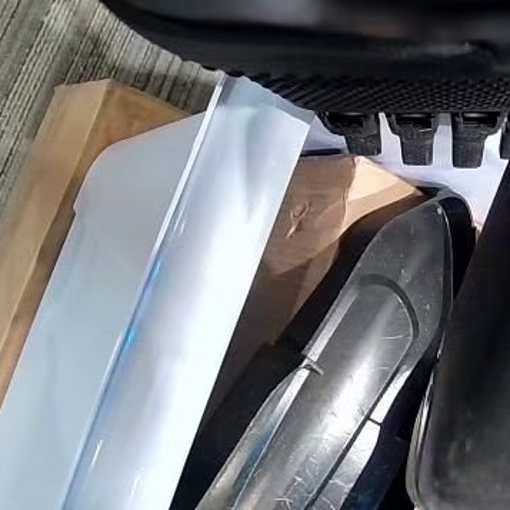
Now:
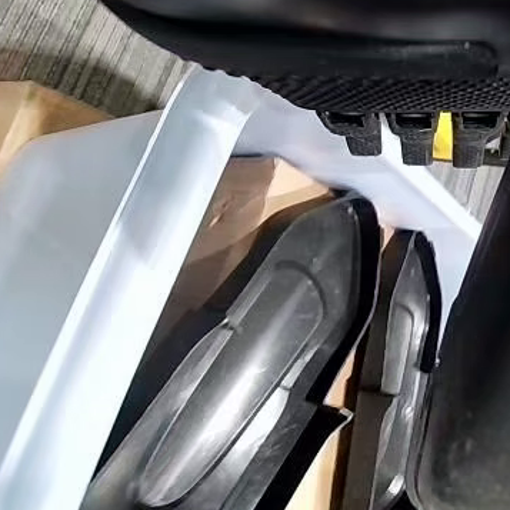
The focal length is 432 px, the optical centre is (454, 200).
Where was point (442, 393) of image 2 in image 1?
on the gripper
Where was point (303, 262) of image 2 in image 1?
[390, 274]
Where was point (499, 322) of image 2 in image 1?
on the gripper
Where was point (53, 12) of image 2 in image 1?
hidden
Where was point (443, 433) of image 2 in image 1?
on the gripper
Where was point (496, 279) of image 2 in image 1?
on the gripper
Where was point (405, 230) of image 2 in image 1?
hidden
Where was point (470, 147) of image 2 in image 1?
on the gripper
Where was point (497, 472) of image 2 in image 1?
on the gripper
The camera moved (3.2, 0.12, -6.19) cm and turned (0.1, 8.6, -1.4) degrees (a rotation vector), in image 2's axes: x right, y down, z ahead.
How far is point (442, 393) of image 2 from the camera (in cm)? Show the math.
In image 1: it moves with the camera, so can't triangulate
Depth ≈ 8.4 cm
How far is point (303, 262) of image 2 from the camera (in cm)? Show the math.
In image 1: (390, 274)
Lens distortion: small
With the camera's turn undone = (390, 274) rotated by (-0.1, -8.6, 1.4) degrees = (320, 275)
Shift in x = 320 - 303 = 17 px
Pixels from centre = 320 - 454 = -134 px
Depth = (focal length · move right - pixels from centre · move ahead) / shift = (432 · 3.2 - (-134) · (-6.19)) / 17 = (1382.4 - 829.46) / 17 = 552.94 / 17 = 32.5 cm
